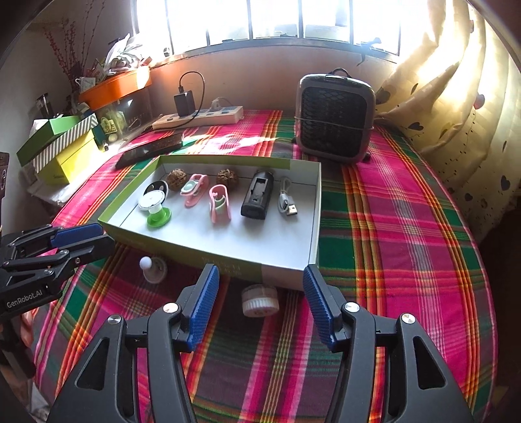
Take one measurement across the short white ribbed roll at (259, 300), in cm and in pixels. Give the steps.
Real size ~ 2.6 cm
Endpoints: (241, 302), (278, 299)
Size in pixels = sqrt((278 - 241)**2 + (302 - 299)**2) = 37 px
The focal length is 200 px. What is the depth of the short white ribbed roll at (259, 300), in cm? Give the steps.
Depth = focal length * real size / size in pixels = 200 * 2.6 / 37 = 14.1 cm
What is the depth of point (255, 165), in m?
0.249
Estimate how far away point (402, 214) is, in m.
0.209
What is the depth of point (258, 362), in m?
0.120
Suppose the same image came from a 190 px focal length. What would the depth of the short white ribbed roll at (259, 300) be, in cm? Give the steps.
Depth = focal length * real size / size in pixels = 190 * 2.6 / 37 = 13.4 cm
